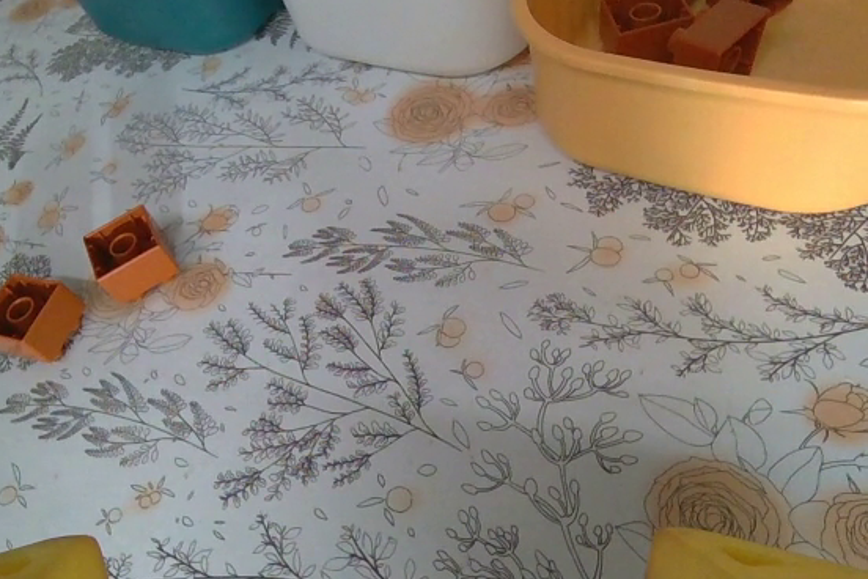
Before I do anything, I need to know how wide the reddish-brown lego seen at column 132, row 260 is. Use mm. 32 mm
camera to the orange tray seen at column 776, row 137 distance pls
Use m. 0.195 m
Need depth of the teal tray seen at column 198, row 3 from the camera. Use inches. 13.5 in
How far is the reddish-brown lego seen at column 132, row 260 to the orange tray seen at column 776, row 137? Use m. 0.249 m
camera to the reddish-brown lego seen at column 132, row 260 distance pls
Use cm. 27.0 cm
